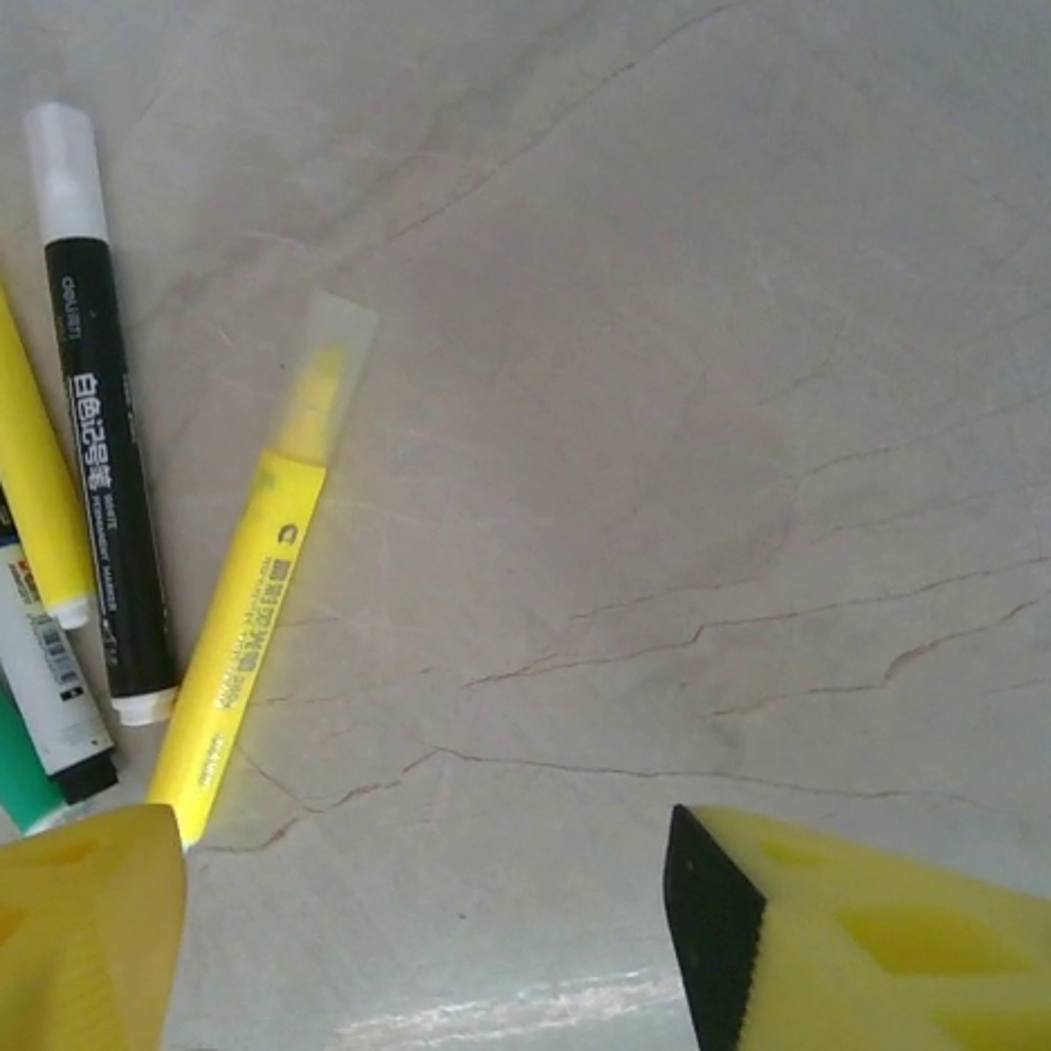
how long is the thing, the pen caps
0.032 m
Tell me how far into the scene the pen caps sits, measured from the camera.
0.203 m
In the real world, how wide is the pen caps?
0.015 m
